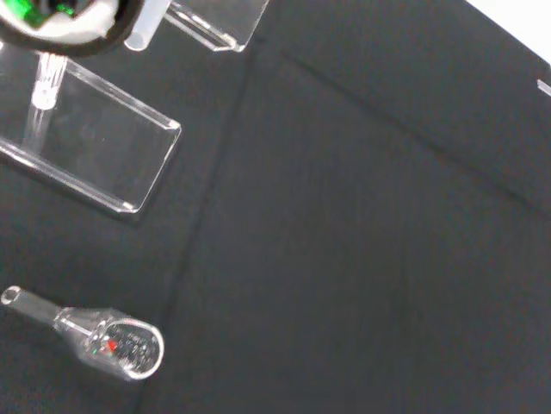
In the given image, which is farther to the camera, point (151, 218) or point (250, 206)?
point (250, 206)

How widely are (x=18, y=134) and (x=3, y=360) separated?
159 millimetres

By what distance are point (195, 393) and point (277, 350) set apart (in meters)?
0.08

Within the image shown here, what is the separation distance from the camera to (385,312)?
496 millimetres

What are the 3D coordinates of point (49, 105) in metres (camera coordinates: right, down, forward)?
(-0.173, -0.077, 0.401)

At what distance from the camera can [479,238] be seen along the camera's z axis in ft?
2.02

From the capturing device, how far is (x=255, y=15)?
28.1cm

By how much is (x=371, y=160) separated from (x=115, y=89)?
0.28 meters

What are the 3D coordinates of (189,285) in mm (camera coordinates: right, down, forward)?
(-68, 60, 404)

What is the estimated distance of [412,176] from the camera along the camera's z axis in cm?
60.1

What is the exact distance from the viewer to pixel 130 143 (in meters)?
0.43

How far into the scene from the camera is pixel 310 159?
52.7 centimetres

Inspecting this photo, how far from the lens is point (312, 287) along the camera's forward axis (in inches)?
18.23

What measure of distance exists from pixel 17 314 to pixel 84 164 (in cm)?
12.1

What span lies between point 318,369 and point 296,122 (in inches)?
9.64

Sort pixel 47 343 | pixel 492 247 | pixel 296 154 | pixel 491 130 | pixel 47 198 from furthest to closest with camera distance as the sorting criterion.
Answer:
pixel 491 130 > pixel 492 247 > pixel 296 154 > pixel 47 198 > pixel 47 343

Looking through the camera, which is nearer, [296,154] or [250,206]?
[250,206]

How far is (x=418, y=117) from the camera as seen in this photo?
25.70 inches

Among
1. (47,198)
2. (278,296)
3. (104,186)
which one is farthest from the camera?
(278,296)

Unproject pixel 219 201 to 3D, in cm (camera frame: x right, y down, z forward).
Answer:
(-5.0, -0.6, 44.9)

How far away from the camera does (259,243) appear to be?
45.4cm

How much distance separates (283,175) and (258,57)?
13.8 cm

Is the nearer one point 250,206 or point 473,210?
point 250,206
